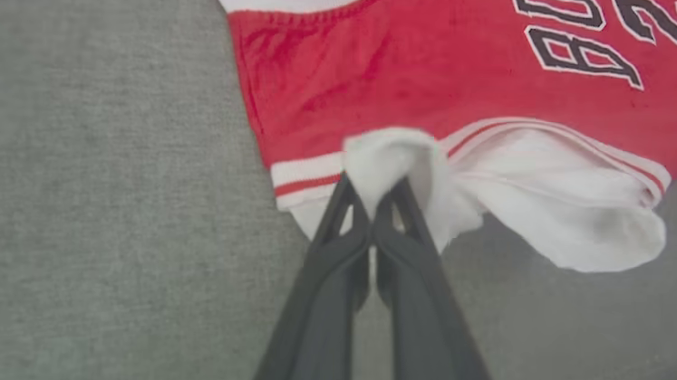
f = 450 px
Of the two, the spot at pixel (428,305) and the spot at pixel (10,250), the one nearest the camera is the spot at pixel (428,305).
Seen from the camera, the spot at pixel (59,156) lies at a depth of 6 inches.
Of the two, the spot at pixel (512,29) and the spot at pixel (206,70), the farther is the spot at pixel (512,29).
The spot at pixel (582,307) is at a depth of 8 inches.
